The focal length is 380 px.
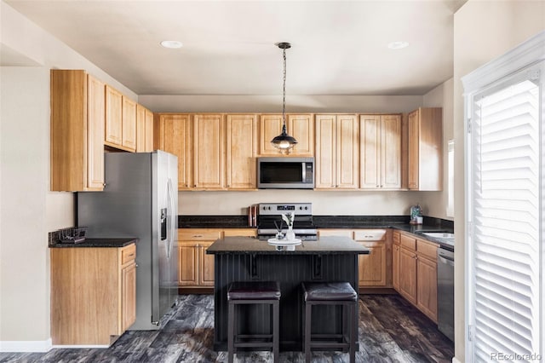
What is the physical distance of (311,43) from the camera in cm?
344

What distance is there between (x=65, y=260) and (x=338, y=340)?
2.46 meters

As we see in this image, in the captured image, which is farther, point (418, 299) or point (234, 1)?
point (418, 299)

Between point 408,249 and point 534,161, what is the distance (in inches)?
106

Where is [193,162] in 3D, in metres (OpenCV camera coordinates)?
(-1.07, -0.26, 5.09)

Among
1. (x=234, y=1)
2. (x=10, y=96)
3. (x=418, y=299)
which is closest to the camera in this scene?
(x=234, y=1)

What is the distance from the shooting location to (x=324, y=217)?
5484mm

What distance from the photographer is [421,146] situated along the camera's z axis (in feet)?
15.5

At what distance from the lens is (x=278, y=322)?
2.96 meters

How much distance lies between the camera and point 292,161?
507 centimetres

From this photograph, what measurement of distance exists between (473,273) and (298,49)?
7.96 feet

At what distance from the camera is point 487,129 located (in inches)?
90.8

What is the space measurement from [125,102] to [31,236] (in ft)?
5.40

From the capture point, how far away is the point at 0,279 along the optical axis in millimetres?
3195

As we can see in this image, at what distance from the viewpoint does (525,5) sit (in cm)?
197

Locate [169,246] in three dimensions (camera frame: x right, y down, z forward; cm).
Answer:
(-111, 70, 405)

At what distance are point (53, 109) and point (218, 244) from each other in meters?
1.85

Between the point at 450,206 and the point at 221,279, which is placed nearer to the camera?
the point at 221,279

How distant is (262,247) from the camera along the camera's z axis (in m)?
3.09

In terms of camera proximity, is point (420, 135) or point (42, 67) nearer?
point (42, 67)

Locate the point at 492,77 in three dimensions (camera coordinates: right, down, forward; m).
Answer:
(1.31, -0.62, 2.24)

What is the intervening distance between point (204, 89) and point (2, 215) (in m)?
2.82

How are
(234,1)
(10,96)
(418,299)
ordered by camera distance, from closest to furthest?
(234,1), (10,96), (418,299)
